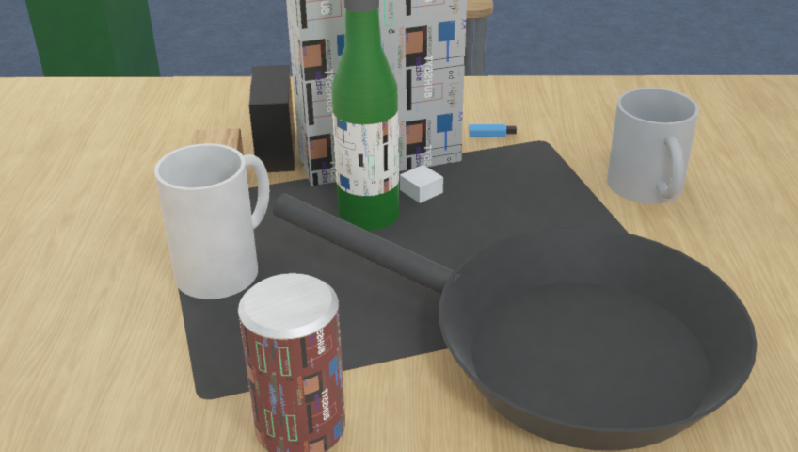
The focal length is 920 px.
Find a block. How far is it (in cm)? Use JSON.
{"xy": [421, 184], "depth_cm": 92.3}
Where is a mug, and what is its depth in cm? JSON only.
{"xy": [651, 144], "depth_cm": 88.7}
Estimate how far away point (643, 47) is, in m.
3.167
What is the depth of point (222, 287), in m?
0.801
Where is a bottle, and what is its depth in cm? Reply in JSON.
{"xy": [365, 123], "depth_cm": 82.3}
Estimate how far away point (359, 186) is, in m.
0.861
